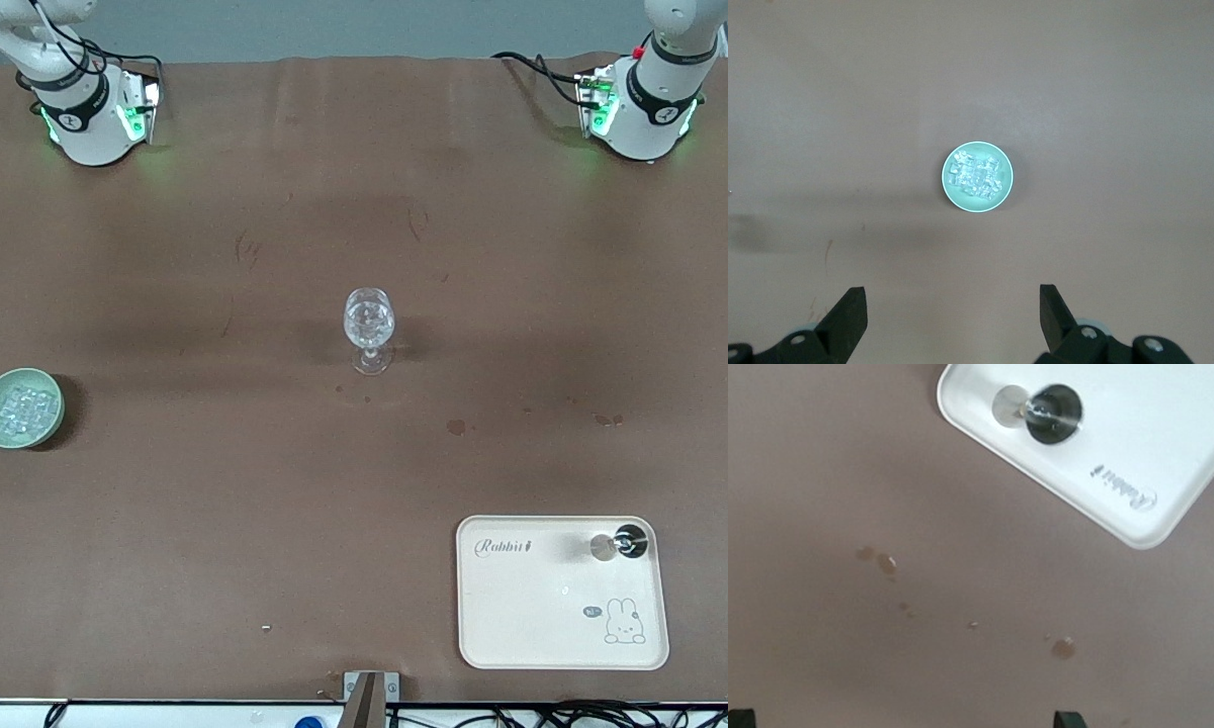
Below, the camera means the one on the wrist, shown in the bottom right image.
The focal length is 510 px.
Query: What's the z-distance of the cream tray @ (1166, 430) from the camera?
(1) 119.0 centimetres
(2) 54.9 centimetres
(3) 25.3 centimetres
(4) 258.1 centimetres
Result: 2
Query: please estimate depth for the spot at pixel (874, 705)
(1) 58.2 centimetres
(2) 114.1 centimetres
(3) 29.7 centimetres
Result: 1
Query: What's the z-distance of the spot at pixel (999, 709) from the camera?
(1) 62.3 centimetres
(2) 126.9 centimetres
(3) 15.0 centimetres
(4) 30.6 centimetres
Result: 1
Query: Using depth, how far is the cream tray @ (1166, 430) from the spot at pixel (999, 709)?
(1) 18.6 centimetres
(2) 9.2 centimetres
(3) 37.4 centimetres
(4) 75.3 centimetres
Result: 3
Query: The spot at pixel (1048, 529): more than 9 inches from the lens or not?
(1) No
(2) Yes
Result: 2
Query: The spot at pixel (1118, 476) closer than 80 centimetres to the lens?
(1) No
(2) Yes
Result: 2
